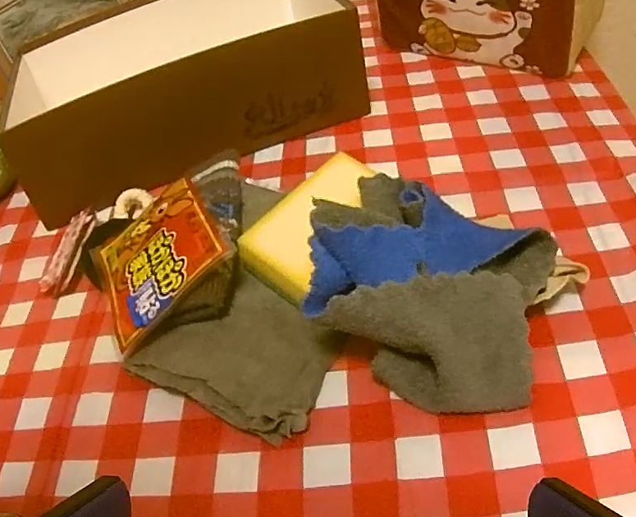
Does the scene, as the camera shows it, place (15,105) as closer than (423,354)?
No

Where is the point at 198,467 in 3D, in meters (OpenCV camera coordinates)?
(-0.074, 0.126, 0.354)

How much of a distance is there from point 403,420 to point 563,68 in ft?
1.43

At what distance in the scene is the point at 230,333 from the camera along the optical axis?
1.350 ft

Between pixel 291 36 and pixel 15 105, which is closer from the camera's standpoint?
pixel 291 36

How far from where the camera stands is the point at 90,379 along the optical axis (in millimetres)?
422

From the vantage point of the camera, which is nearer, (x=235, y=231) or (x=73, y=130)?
(x=235, y=231)

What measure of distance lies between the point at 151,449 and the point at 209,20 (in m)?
0.55

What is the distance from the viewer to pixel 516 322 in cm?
34.4

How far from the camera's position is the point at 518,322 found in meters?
0.34

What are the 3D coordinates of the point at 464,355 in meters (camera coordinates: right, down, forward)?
(0.081, 0.053, 0.332)

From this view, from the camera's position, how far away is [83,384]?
1.377ft

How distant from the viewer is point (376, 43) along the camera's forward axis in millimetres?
729

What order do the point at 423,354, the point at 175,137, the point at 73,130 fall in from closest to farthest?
1. the point at 423,354
2. the point at 73,130
3. the point at 175,137

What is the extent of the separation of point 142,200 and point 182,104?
93 mm

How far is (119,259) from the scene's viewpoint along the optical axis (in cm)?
47.9

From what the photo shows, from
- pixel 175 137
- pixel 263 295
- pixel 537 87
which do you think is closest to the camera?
pixel 263 295

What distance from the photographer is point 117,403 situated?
0.40 m

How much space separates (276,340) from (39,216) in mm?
298

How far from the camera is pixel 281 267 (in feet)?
1.33

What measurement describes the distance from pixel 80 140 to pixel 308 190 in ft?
0.75

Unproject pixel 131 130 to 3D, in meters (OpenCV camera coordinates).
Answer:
(-0.167, -0.118, 0.531)

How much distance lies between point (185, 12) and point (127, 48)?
82mm
